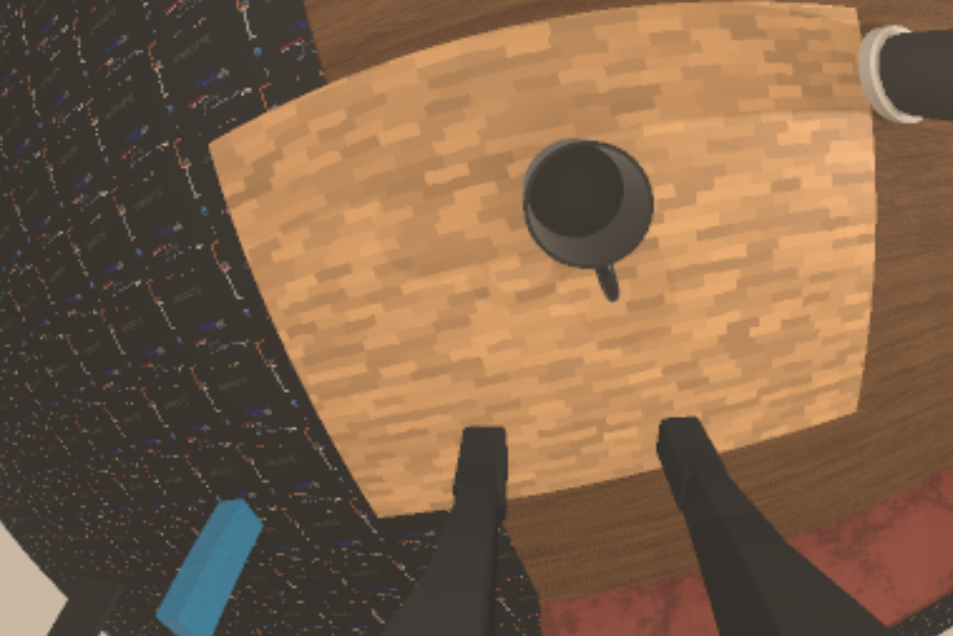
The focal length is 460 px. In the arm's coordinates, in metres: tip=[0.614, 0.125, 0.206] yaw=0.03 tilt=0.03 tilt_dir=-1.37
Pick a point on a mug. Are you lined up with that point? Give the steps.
Mug: pixel (587, 207)
Going straight down, the gripper lands at: (546, 253)
Gap right in the image ≈ 0.034 m
Gap up in the image ≈ 0.016 m
Image right, in the arm's axes = (cos(yaw), sin(yaw)) = (cos(0.03), sin(0.03)) = (1.000, 0.030)
Image up, in the arm's axes = (-sin(yaw), cos(yaw)) = (-0.030, 1.000)
Move = gap right × image right + gap up × image up = 0.034 × (1.000, 0.030) + 0.016 × (-0.030, 1.000) = (0.034, 0.017) m
Target = tip + move = (0.614, 0.125) + (0.034, 0.017) = (0.648, 0.142) m
Length of the move = √(0.034² + 0.017²) = 0.038 m
Lined up (within 0.02 m)? 0.038 ≥ 0.02, so no
